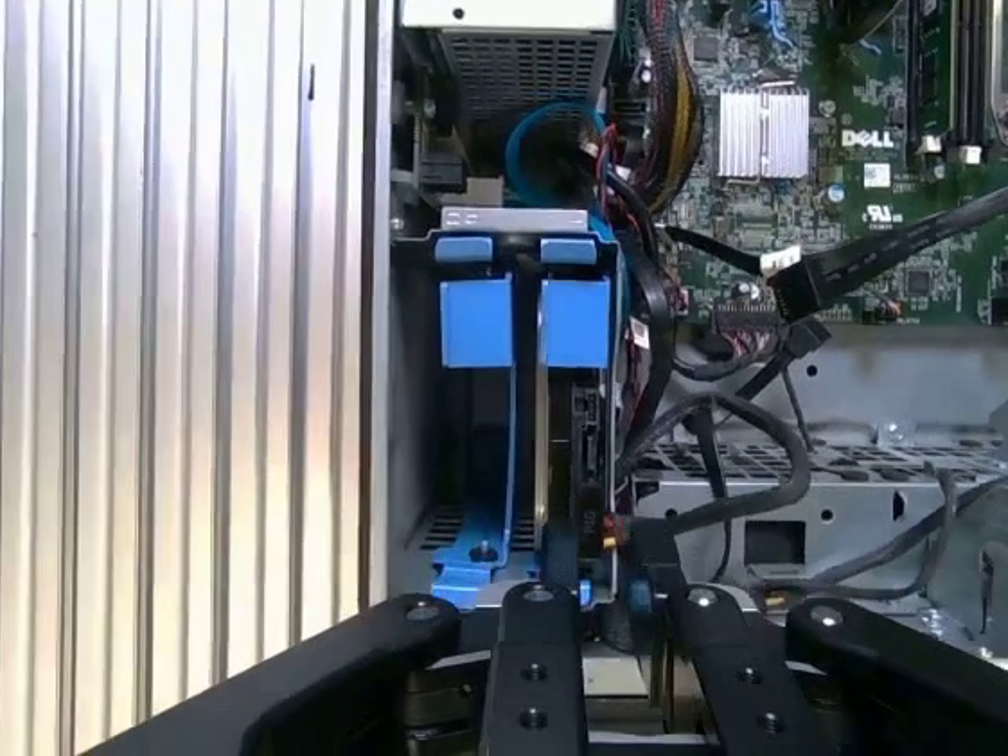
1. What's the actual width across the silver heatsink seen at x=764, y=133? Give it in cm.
4.2 cm
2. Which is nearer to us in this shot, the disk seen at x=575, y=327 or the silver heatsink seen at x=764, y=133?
The disk
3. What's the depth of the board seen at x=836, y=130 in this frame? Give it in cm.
34.9 cm
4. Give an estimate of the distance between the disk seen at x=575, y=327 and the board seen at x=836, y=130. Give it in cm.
21.4 cm
